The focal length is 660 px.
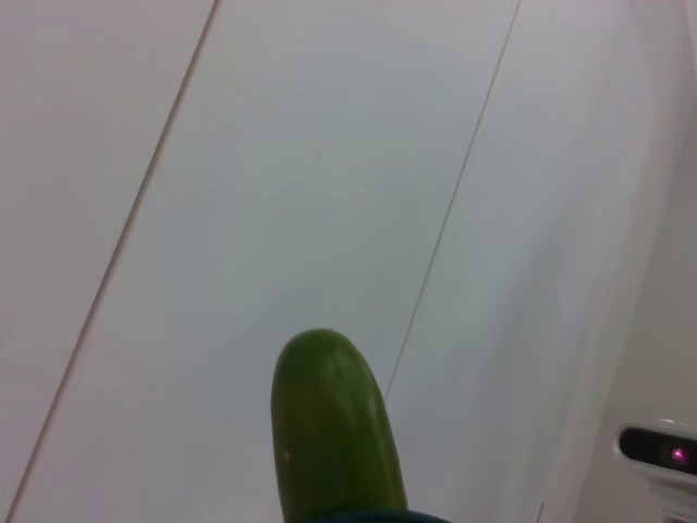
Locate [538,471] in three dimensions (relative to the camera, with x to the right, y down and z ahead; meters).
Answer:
(0.341, 0.358, 1.156)

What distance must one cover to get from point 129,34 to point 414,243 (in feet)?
1.171

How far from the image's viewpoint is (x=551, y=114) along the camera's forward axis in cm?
85.5

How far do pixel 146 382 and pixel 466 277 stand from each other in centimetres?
43.7

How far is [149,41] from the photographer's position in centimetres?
35.6

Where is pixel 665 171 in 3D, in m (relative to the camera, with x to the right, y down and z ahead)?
(0.718, -0.206, 1.482)

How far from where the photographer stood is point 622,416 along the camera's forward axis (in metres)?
1.471

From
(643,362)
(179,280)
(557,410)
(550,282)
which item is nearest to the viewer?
(179,280)

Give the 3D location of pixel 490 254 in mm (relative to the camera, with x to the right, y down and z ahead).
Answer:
(178, -12, 792)

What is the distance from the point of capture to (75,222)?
34.4 centimetres

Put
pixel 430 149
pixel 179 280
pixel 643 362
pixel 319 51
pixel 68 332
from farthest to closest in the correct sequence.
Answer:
pixel 643 362 → pixel 430 149 → pixel 319 51 → pixel 179 280 → pixel 68 332

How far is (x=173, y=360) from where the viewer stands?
1.372 ft

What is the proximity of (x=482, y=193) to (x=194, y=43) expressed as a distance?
43.5 centimetres

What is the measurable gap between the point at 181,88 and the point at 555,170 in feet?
2.166

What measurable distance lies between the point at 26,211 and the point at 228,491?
0.264 metres

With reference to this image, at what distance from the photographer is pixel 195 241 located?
1.350ft

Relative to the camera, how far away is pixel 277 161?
0.455m

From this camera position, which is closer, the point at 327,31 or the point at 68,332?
the point at 68,332

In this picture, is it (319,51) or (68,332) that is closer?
(68,332)

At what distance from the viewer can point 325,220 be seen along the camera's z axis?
1.686 feet

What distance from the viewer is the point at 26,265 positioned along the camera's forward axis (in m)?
0.327

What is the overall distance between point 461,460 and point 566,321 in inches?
14.46

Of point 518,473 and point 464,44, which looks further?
point 518,473
